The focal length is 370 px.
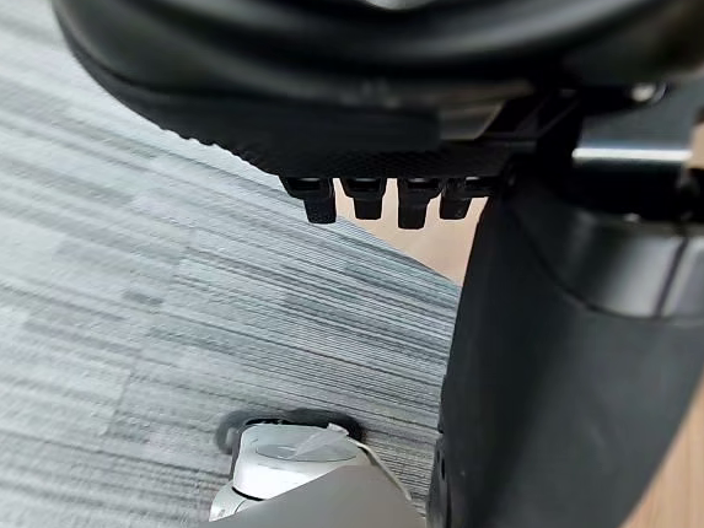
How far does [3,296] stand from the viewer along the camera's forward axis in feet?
1.639

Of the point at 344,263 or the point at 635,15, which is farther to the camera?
the point at 344,263

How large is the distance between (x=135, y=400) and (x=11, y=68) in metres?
0.522

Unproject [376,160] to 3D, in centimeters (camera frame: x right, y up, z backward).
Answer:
(0.5, 2.1, -7.4)

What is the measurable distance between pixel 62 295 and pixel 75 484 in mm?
236

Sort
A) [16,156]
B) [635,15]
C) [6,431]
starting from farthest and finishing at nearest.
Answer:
[16,156], [6,431], [635,15]

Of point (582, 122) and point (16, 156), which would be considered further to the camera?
point (16, 156)

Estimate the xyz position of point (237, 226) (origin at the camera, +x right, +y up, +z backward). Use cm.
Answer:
(-17.2, 5.7, -58.1)

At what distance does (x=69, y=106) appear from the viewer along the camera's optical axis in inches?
23.04

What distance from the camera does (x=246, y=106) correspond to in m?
0.052

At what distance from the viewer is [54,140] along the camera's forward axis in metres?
0.567

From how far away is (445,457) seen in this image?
0.069 meters

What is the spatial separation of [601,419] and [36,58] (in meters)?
0.814

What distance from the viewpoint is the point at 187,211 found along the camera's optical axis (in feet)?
1.881

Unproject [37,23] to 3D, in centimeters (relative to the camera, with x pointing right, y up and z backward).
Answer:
(-48.2, 36.8, -61.2)

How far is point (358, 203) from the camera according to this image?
0.143 m

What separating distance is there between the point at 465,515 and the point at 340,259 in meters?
0.538

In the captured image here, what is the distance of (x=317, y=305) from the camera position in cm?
57.0

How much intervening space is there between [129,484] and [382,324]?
38.8cm

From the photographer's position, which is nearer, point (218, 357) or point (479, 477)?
point (479, 477)

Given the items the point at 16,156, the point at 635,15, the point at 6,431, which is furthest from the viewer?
the point at 16,156

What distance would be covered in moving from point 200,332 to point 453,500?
1.704 ft

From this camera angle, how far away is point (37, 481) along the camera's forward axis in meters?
0.451
